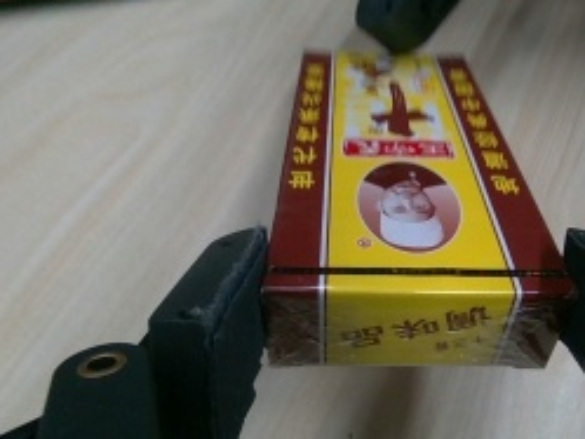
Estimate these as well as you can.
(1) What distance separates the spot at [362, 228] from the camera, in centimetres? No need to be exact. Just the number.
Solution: 9
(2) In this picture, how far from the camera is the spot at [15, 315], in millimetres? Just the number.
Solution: 160
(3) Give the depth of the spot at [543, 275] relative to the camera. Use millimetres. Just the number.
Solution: 78
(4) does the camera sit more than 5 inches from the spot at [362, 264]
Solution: no
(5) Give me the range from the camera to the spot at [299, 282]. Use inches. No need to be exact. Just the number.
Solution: 3
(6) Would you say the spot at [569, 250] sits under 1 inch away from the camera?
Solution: no
